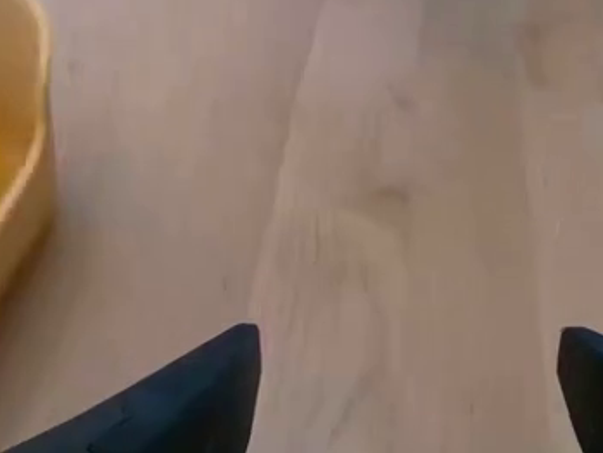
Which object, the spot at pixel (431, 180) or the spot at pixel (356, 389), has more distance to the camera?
spot at pixel (431, 180)
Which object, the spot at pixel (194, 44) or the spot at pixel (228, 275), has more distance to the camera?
spot at pixel (194, 44)
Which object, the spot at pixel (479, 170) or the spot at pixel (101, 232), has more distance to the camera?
spot at pixel (479, 170)
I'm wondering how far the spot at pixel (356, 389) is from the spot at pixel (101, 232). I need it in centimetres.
9.1
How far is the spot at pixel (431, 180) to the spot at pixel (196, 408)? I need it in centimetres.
15.4
